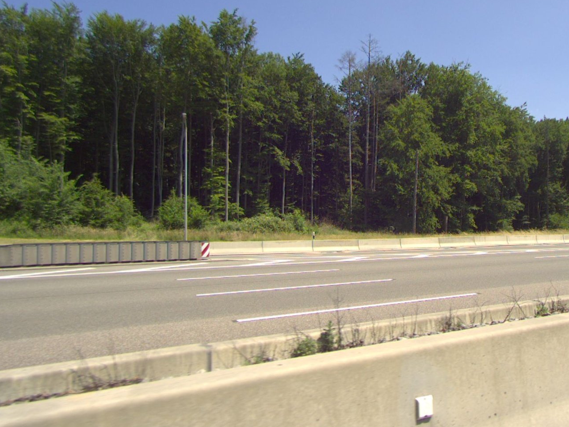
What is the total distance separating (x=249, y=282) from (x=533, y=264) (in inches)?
441

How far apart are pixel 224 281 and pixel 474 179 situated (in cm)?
5878

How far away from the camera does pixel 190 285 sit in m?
12.3

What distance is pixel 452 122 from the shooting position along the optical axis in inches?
2467

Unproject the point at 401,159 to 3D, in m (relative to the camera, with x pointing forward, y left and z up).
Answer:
(56.19, -15.57, 6.92)

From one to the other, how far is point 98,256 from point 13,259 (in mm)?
3061

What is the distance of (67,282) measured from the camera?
44.6 ft

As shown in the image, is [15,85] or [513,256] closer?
[513,256]

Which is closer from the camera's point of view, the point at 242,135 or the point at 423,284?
the point at 423,284

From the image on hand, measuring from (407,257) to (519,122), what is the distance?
208 feet

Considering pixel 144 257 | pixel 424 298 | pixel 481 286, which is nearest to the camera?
pixel 424 298

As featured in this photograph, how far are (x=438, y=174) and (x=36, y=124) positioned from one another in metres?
57.1

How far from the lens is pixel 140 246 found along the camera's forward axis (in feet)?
69.1

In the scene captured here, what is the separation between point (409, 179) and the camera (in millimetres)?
55029

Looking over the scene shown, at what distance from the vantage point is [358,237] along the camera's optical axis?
31.7 m

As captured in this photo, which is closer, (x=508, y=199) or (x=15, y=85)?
(x=15, y=85)

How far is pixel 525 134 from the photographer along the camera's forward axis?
73.7 metres

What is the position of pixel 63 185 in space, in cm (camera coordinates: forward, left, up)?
(4143, 1930, 242)

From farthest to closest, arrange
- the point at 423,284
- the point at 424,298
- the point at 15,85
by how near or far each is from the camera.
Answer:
the point at 15,85
the point at 423,284
the point at 424,298

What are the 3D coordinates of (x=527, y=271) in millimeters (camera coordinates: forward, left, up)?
(13622, -8081, -1872)

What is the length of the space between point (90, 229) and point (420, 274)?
3447cm

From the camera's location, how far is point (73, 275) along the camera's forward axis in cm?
1575

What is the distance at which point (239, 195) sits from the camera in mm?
72715
